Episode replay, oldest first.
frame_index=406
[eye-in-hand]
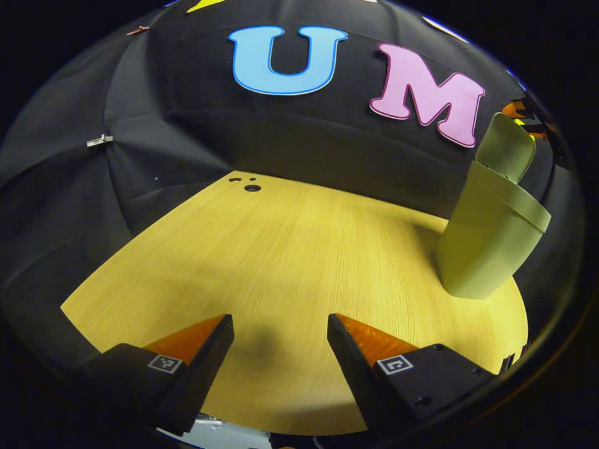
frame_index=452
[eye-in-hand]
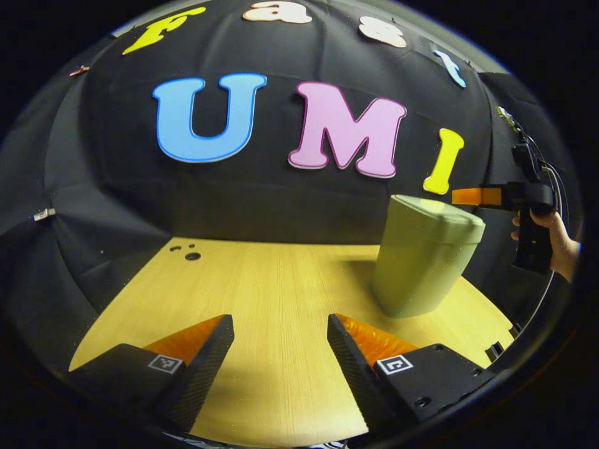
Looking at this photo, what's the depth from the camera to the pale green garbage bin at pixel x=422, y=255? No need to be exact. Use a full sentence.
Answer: In this image, the depth of the pale green garbage bin at pixel x=422, y=255 is roughly 31 cm.
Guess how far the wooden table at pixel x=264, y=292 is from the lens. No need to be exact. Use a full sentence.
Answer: The camera depth at the wooden table at pixel x=264, y=292 is 46 cm.
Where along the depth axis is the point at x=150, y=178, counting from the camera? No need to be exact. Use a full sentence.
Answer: From the viewpoint of this photo, the point at x=150, y=178 is 49 cm away.
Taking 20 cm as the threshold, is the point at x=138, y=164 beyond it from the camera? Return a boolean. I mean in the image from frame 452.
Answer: true
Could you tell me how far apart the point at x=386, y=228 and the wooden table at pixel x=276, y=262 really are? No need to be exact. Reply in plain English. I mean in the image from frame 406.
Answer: Straight-line distance, the point at x=386, y=228 to the wooden table at pixel x=276, y=262: 34 cm.
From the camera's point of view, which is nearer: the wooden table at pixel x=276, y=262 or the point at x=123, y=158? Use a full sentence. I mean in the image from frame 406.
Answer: In the depth comparison of the wooden table at pixel x=276, y=262 and the point at x=123, y=158, the closer one is the wooden table at pixel x=276, y=262.
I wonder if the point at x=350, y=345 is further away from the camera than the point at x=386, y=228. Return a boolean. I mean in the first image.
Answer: false
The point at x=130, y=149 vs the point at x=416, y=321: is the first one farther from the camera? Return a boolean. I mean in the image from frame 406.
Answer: true
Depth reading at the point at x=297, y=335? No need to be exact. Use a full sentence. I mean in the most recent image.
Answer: The distance between the lens and the point at x=297, y=335 is 34 cm.
